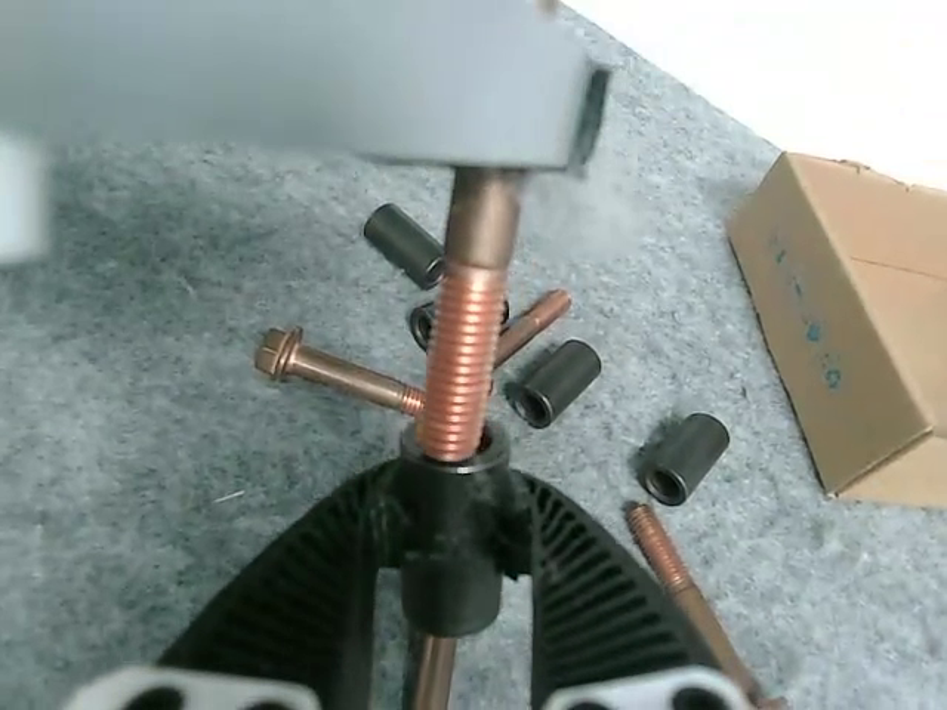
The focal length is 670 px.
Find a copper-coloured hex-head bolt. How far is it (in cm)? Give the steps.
Position in the image: (284, 355)
Edges: (259, 346), (415, 387)
Apparent size = √((415 - 259)² + (387 - 346)²) = 161 px
Actual size ≈ 5.1 cm
Distance from the camera = focal length · actual size / apparent size = 670 · 5.1 / 161 = 21.2 cm
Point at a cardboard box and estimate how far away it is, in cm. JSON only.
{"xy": [839, 244], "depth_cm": 27.2}
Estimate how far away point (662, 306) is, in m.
0.30
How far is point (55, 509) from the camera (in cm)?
17.4
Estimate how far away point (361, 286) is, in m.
0.25
